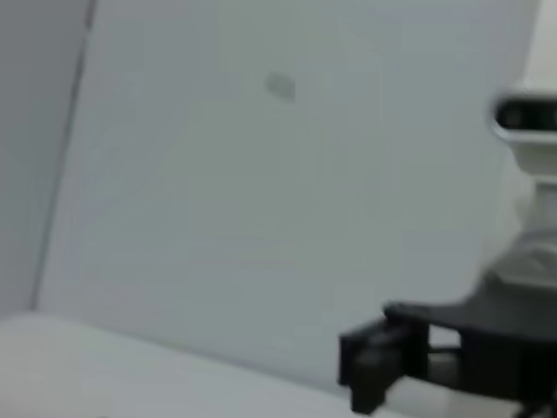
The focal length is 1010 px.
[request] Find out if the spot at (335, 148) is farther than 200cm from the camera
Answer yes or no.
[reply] no
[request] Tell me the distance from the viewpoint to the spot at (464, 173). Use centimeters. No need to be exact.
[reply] 91cm
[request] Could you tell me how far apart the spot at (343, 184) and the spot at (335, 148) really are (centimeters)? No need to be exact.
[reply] 3cm
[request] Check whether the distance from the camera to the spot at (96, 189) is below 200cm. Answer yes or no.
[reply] yes
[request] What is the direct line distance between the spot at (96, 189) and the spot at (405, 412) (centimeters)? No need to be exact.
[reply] 35cm
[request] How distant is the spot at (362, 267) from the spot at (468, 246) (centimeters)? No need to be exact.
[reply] 9cm
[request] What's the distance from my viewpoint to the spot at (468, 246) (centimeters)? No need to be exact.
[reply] 92cm
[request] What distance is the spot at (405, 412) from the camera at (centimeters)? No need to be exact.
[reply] 94cm
